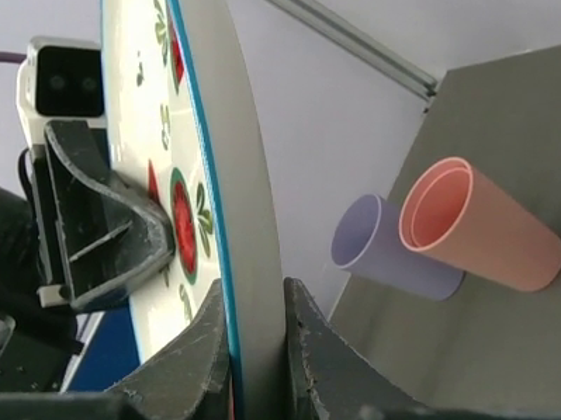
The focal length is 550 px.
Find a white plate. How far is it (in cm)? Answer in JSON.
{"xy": [162, 47], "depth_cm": 19.5}
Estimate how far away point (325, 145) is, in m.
0.852
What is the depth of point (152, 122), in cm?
22.7
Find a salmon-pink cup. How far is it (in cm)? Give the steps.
Location: (481, 229)
Opposite edges: (469, 271), (500, 190)
Size in the image = √((500 - 469)² + (271 - 190)²) = 87 px
Real size ≈ 7.4 cm
Depth = focal length × real size / size in the image = 550 × 7.4 / 87 = 46.8 cm
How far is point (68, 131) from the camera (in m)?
0.291
